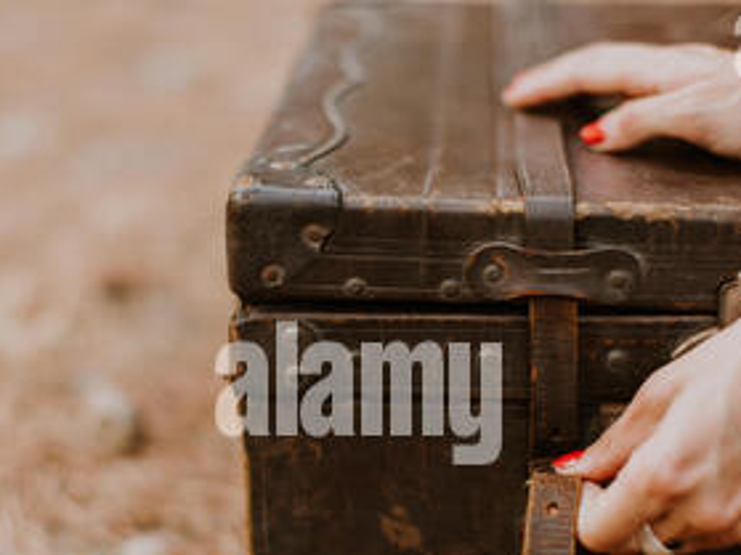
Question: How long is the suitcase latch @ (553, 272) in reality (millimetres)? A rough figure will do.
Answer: 85

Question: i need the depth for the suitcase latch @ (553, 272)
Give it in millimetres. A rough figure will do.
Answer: 868

